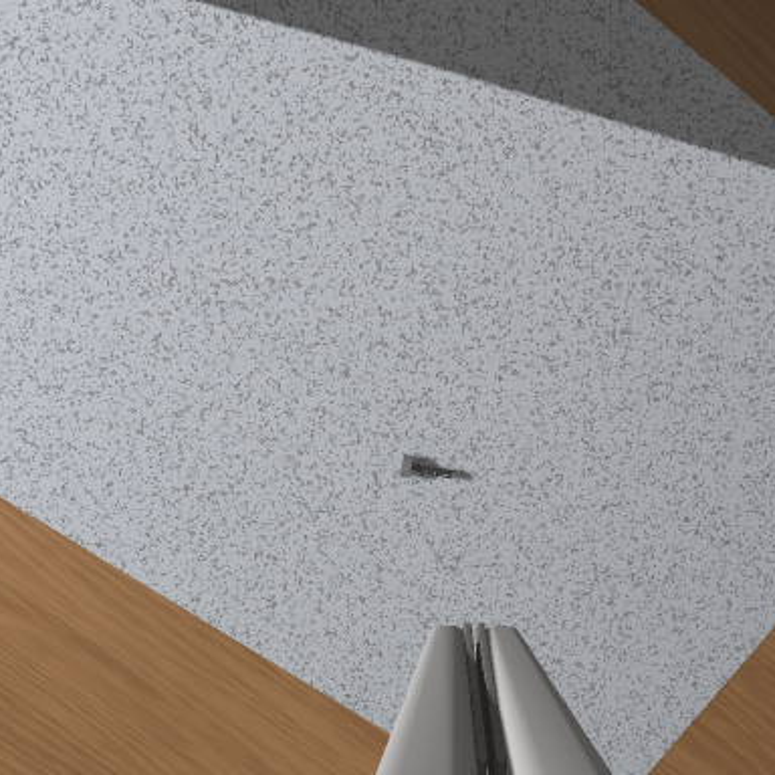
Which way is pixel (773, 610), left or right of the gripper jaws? Right.
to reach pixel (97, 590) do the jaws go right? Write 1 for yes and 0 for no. 0
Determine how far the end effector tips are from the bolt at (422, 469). 9.6 cm.
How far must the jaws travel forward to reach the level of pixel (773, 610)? 10.1 cm.
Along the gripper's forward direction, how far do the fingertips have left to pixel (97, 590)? 9.8 cm.
